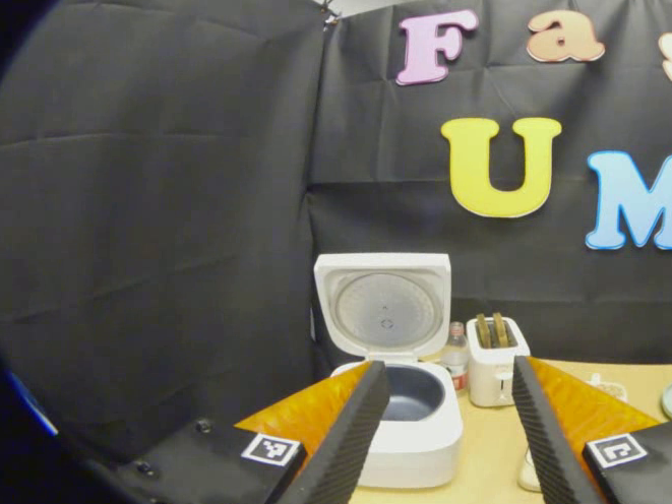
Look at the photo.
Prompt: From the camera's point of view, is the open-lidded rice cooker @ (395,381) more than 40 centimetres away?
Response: Yes.

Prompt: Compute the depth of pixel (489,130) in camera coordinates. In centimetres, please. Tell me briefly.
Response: From the lens, pixel (489,130) is about 82.9 centimetres away.

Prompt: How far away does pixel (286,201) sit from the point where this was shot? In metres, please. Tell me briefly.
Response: Relative to the camera, pixel (286,201) sits at a depth of 1.198 metres.

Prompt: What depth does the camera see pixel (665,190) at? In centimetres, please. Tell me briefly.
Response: The camera sees pixel (665,190) at a depth of 51.4 centimetres.

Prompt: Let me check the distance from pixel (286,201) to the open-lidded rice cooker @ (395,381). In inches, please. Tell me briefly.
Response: The segment joining pixel (286,201) and the open-lidded rice cooker @ (395,381) has a length of 32.0 inches.

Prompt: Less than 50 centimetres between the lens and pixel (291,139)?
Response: No.

